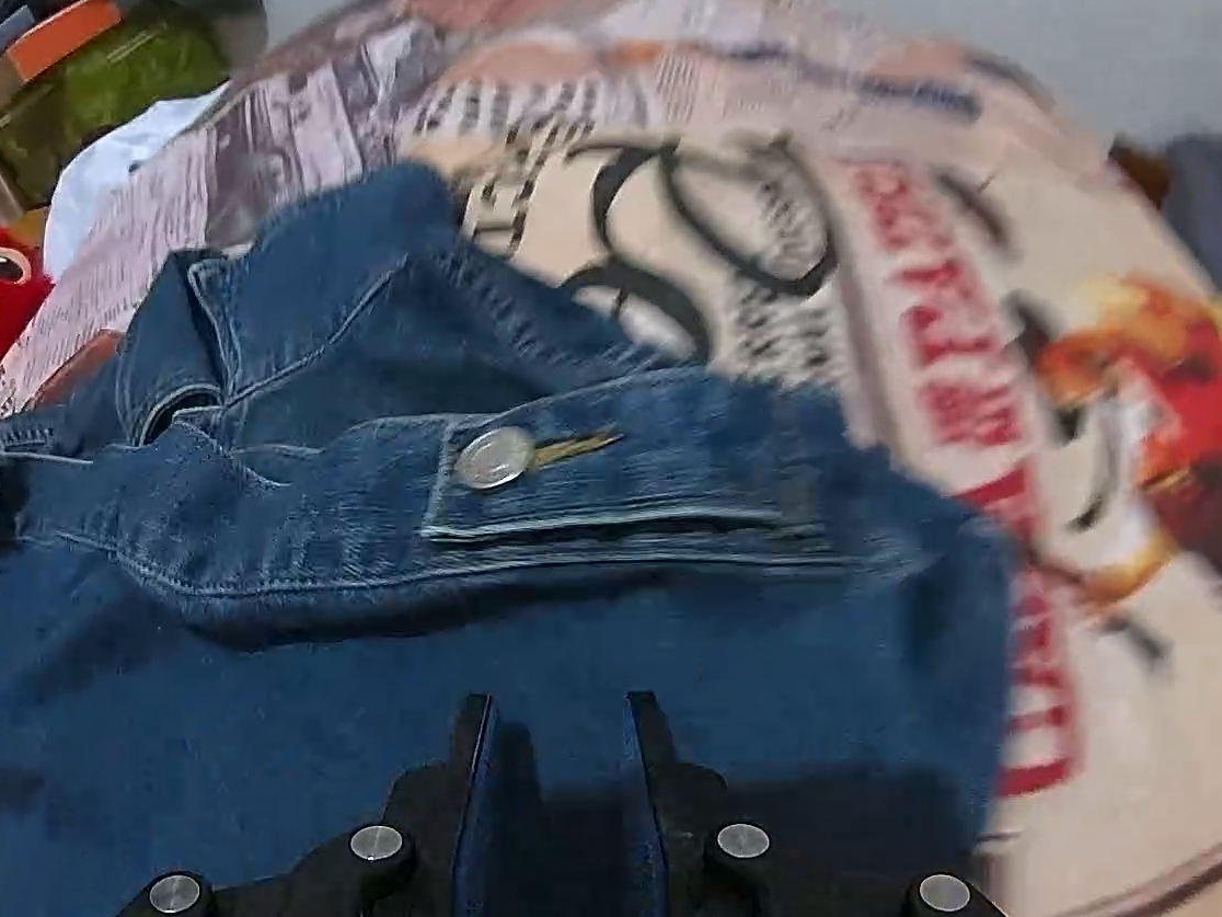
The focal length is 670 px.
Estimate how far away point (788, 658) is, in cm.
12.5
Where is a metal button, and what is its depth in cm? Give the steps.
Position in the image: (495, 457)
Edge pixels: (456, 478), (532, 440)
Apparent size = sqrt((532 - 456)^2 + (478 - 440)^2) = 85 px
True size: about 1.9 cm
Depth = focal length * true size / apparent size = 670 * 1.9 / 85 = 15.0 cm
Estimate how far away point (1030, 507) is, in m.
0.171
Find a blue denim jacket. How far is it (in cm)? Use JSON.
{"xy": [239, 600], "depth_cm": 14.3}
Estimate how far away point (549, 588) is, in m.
0.138
